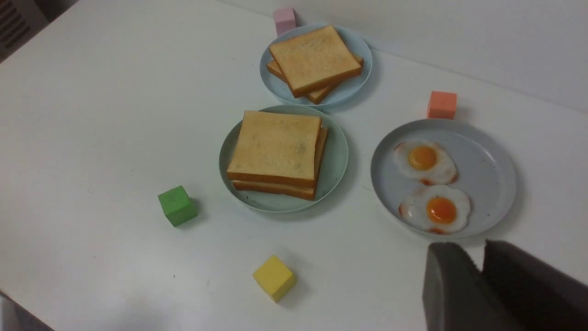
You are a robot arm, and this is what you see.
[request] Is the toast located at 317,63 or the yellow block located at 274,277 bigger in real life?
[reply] toast
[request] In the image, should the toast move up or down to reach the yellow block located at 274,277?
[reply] down
